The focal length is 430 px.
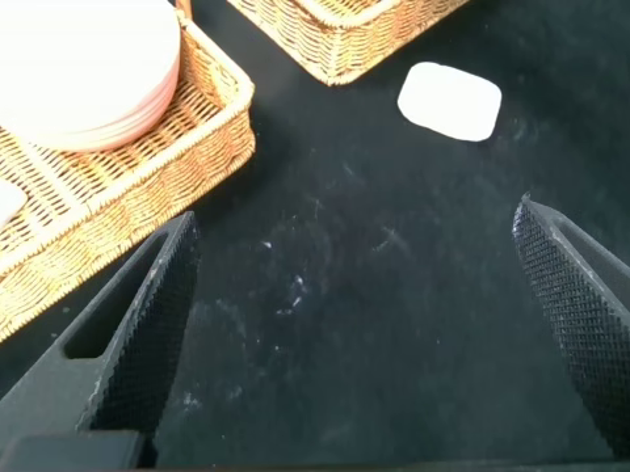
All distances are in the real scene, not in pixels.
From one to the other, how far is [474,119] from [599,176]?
12.0 centimetres

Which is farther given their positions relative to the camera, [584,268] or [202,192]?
[202,192]

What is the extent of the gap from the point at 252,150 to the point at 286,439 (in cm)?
21.8

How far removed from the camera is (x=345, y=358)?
11.41 inches

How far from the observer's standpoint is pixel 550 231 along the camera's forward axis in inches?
3.92

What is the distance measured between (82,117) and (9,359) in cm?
16.4

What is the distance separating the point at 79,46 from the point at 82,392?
12.11 inches

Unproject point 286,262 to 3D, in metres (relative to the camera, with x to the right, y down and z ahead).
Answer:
(-0.021, 0.020, 0.316)

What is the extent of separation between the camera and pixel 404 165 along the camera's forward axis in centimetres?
36.1

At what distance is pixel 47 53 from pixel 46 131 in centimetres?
6.4

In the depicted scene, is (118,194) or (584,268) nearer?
(584,268)

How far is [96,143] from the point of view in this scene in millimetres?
297

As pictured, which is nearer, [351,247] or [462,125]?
[351,247]

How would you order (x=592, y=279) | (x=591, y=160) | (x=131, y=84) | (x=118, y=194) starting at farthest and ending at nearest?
(x=591, y=160)
(x=131, y=84)
(x=118, y=194)
(x=592, y=279)

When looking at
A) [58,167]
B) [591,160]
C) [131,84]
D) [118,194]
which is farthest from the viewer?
[591,160]

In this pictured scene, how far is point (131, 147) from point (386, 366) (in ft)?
0.85

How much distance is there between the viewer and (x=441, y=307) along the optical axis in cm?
30.9

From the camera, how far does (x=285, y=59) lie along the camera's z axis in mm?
402

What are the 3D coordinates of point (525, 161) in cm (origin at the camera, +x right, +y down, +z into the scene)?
(18.8, -6.6, 37.2)

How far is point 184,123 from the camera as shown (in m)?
0.36

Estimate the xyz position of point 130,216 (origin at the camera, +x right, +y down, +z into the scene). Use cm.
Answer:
(-12.5, -1.3, 29.0)

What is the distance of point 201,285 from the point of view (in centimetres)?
30.5

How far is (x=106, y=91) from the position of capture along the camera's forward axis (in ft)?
0.94
